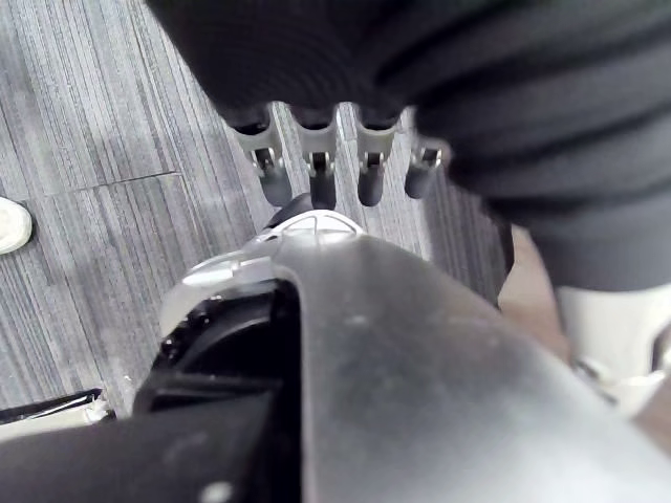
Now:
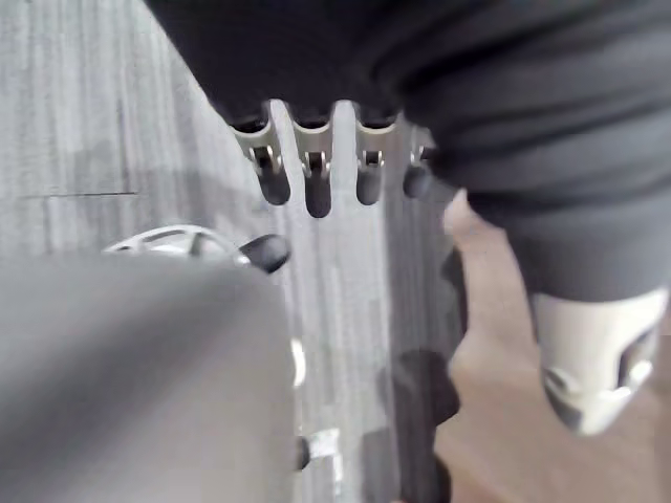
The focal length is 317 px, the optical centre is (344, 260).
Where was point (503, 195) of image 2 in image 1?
on the gripper
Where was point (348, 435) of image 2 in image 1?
hidden
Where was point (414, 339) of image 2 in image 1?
hidden
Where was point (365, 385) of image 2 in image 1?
hidden
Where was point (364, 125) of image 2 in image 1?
on the gripper
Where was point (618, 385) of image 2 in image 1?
on the gripper
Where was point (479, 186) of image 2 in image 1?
on the gripper
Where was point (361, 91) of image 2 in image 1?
on the gripper
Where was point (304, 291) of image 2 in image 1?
hidden
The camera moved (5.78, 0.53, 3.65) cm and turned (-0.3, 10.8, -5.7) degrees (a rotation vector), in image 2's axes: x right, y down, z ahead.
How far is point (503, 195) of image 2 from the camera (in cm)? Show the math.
Same point in image 1: it moves with the camera, so can't triangulate
Depth ≈ 6.7 cm
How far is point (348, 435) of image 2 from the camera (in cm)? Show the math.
Same point in image 1: hidden, so can't triangulate
Depth ≈ 69.7 cm
